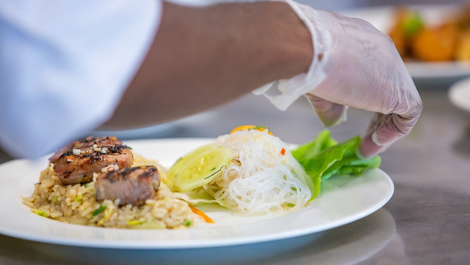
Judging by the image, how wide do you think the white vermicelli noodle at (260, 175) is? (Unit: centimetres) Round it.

Probably around 8 cm.

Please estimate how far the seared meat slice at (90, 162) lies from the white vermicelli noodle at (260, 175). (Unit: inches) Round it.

It comes to 5 in.

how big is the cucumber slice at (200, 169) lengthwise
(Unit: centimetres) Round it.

around 5 cm

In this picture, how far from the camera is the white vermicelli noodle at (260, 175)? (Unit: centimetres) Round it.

Approximately 54 cm.

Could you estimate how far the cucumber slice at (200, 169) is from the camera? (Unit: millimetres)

About 539 mm from the camera.

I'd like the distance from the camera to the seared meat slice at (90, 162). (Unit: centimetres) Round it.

I'd say 50 cm.

